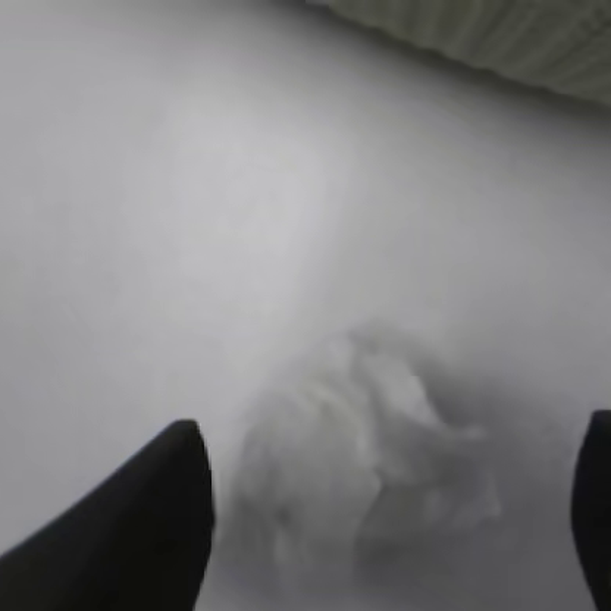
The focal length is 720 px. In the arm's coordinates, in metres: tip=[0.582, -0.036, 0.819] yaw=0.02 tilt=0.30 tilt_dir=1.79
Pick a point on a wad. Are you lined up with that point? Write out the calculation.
Wad: pixel (366, 448)
Spot straight below the gripper: (404, 406)
Gap right in the picture ≈ -0.008 m
Gap up in the picture ≈ -0.010 m
Picture right, in the arm's axes = (cos(yaw), sin(yaw)) = (cos(0.02), sin(0.02)) = (1.000, 0.020)
Picture up, in the arm's axes = (-sin(yaw), cos(yaw)) = (-0.020, 1.000)
Move = gap right × picture right + gap up × picture up = -0.008 × (1.000, 0.020) + (-0.010) × (-0.020, 1.000) = (-0.008, -0.010) m
New position = tip + move = (0.582, -0.036) + (-0.008, -0.010) = (0.574, -0.046) m
Length of the move = √((-0.008)² + (-0.010)²) = 0.013 m
Lined up (within 0.02 m)? 0.013 < 0.02, so yes
